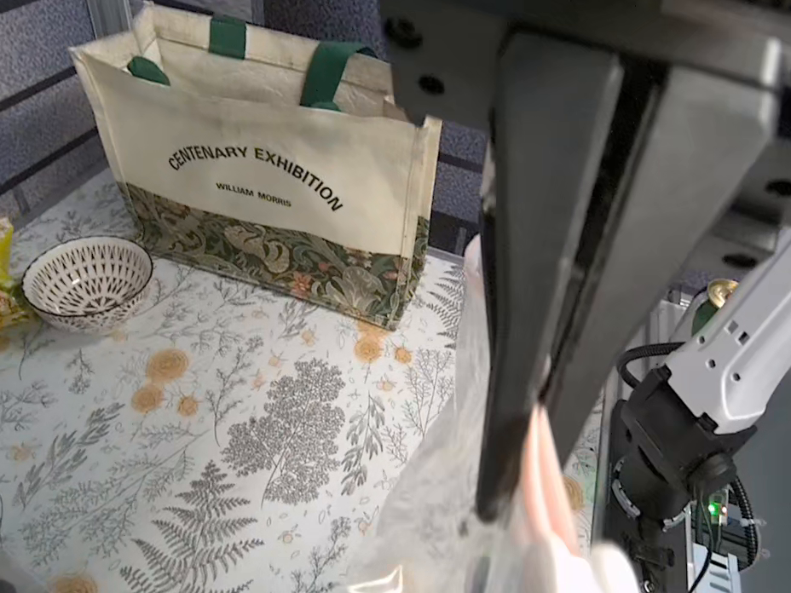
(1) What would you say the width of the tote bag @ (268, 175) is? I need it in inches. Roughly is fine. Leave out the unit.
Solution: 14
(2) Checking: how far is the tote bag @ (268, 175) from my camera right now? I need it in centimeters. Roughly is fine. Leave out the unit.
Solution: 57
